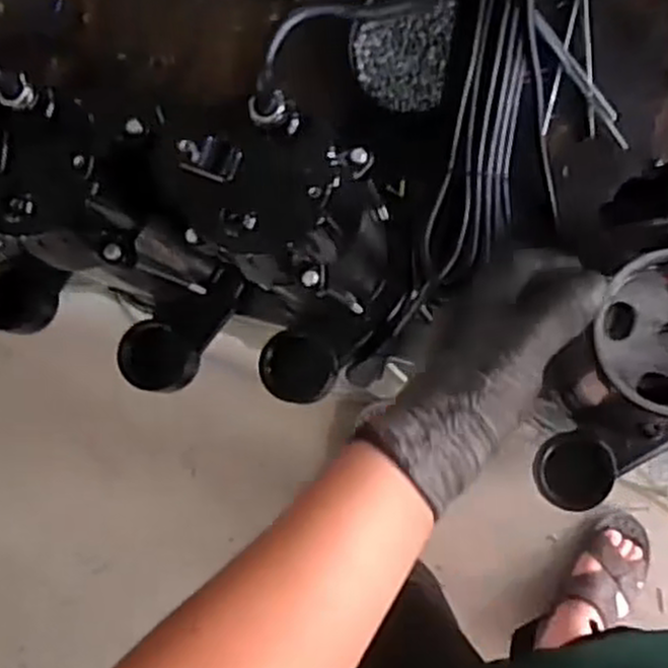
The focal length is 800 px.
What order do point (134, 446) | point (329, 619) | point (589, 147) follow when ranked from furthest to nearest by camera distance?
point (134, 446)
point (589, 147)
point (329, 619)

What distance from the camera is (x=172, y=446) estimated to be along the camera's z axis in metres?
1.469

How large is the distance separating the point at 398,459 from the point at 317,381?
243 mm

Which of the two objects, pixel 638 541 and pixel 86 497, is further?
pixel 86 497

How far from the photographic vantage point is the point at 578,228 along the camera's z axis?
60.8 centimetres

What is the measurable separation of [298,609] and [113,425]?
1.196m

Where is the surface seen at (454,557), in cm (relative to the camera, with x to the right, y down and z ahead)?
(21.2, 39.0, 136.3)

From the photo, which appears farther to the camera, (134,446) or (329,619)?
(134,446)

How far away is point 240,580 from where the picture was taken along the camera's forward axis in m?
0.342

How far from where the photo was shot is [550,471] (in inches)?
22.41

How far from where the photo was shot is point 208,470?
4.817 feet

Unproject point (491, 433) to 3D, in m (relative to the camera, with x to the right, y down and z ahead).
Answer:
(0.076, 0.048, 0.377)

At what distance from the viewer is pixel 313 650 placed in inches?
13.34

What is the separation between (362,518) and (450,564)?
1.069 meters

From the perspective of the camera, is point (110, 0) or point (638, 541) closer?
point (110, 0)

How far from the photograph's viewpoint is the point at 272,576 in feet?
1.118

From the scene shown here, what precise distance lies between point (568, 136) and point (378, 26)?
173mm

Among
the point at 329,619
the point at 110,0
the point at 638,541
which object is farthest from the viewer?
the point at 638,541

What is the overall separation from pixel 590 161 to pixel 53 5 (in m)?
0.470

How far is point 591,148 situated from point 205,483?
1038 mm

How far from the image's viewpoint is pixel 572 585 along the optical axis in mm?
1294

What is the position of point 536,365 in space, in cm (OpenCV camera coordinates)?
(9.8, 1.6, 38.0)

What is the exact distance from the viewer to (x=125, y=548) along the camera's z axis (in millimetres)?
1483
